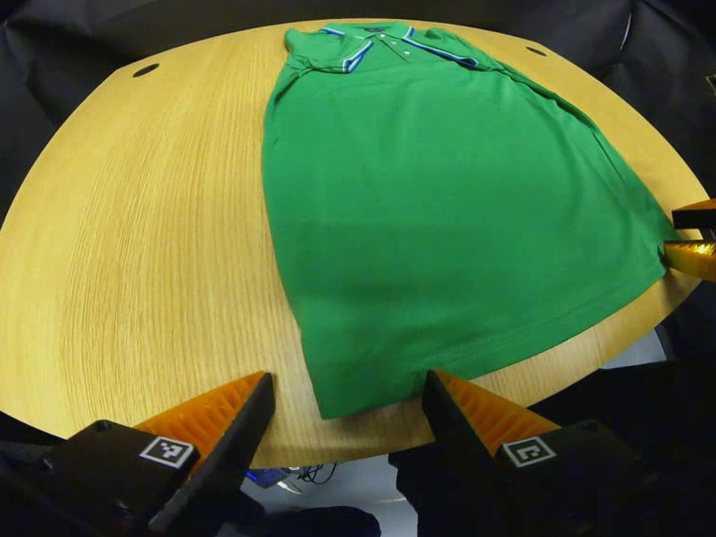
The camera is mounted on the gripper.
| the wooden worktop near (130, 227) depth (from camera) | 6.7 inches |
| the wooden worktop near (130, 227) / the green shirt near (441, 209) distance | 8.5 inches |
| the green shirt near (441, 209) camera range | 7.0 inches |
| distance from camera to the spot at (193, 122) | 8.8 inches |
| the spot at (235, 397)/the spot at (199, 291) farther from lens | The spot at (199, 291) |
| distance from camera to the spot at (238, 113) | 8.8 inches |
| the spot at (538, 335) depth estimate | 5.9 inches |
